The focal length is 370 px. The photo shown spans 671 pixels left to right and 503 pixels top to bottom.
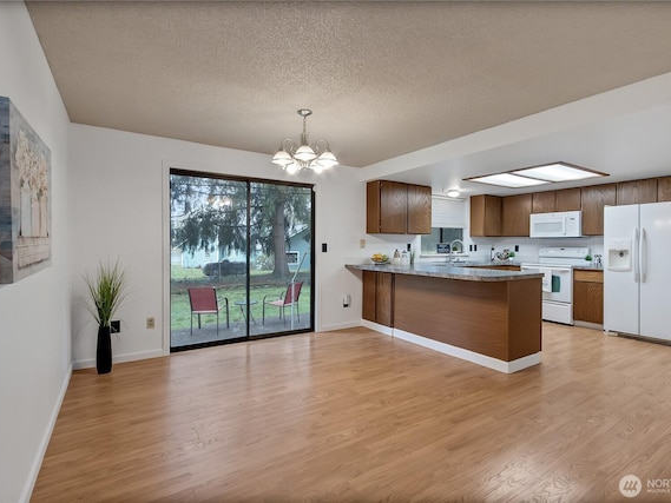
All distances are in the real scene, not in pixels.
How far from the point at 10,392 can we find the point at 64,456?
2.77ft

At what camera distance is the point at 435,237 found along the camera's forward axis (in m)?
6.53

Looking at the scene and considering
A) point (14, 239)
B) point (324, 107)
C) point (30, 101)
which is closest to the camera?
point (14, 239)

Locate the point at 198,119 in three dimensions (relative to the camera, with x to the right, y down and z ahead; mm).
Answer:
(-1226, -1190, 3363)

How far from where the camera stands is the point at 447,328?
13.1 feet

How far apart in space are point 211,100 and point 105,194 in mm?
1631

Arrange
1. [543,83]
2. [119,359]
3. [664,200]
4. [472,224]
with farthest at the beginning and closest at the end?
[472,224] > [664,200] > [119,359] > [543,83]

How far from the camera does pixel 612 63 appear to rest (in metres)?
2.15

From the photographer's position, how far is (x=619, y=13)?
1.72m

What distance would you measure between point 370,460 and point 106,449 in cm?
153

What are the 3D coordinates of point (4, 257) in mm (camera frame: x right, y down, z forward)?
(-1251, 22, 1443)

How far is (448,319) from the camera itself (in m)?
3.97

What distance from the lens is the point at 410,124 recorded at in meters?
3.36

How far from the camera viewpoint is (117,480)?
6.27ft

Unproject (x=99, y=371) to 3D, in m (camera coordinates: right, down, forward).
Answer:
(-2.16, 1.10, 3.46)

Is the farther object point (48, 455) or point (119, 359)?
point (119, 359)

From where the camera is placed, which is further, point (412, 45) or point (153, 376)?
point (153, 376)

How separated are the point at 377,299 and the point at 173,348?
8.47 feet

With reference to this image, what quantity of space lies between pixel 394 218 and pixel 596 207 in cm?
295

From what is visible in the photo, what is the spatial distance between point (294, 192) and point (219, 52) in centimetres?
274

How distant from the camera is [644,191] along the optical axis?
4.73 m

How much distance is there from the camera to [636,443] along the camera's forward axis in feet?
6.96

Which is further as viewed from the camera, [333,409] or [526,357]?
[526,357]
